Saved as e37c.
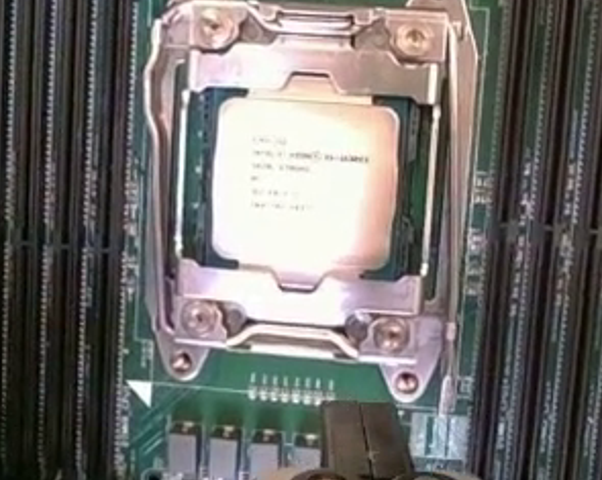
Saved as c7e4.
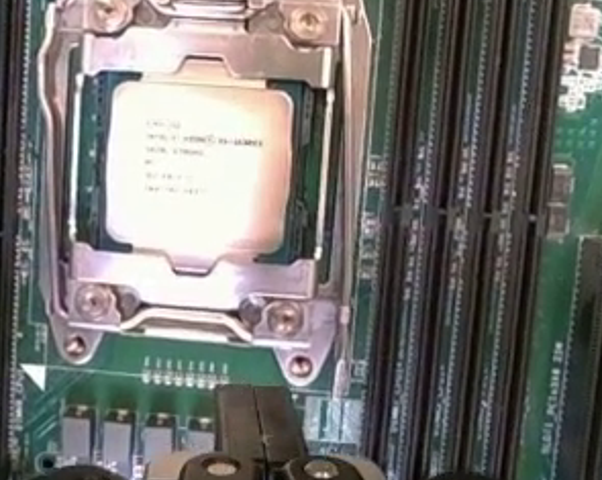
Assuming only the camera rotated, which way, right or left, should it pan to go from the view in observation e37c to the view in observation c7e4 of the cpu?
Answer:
Right.
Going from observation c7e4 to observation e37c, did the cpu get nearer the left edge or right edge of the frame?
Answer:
Right edge.
